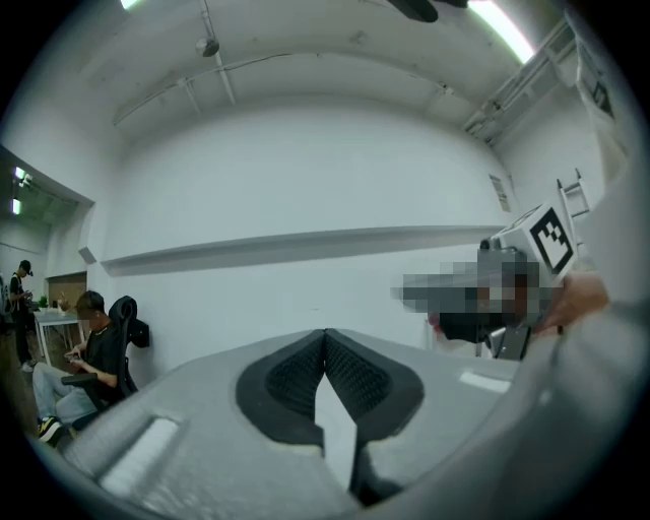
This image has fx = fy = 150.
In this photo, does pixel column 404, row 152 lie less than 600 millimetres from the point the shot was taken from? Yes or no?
no
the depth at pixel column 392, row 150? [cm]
Pixel column 392, row 150 sits about 113.9 centimetres away.
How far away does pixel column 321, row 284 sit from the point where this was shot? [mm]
Close to 1065 millimetres.
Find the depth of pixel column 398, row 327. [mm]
I'd say 1045 millimetres.
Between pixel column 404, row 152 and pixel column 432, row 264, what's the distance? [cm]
Looks like 103.8 centimetres.
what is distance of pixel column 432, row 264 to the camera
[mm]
It's 1151 millimetres away.
